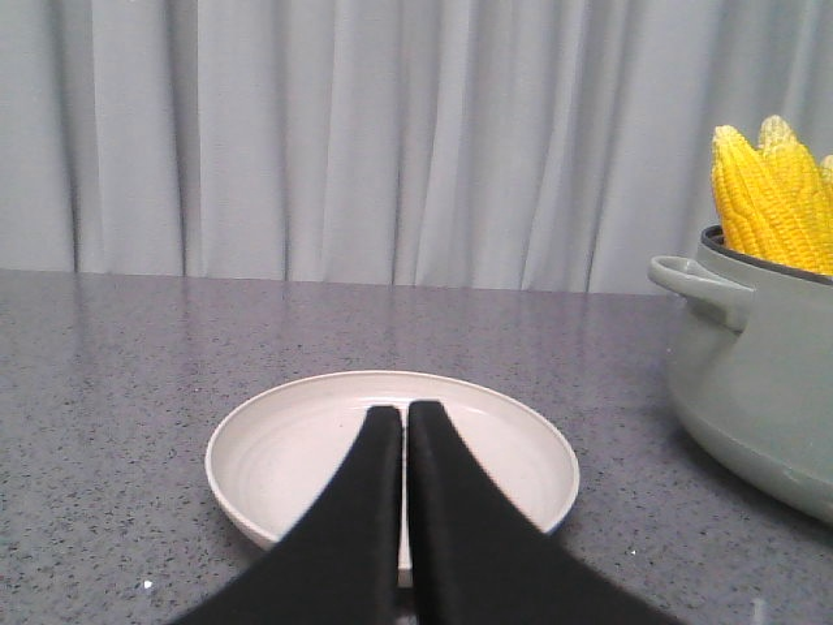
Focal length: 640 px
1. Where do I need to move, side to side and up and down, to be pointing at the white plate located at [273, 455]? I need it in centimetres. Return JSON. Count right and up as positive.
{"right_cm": -7.0, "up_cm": -15.4}
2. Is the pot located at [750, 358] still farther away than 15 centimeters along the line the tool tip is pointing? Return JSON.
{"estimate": true}
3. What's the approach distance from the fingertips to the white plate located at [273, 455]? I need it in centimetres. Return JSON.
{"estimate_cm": 20.9}
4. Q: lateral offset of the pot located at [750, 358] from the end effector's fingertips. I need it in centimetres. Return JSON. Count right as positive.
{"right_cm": 18.9}
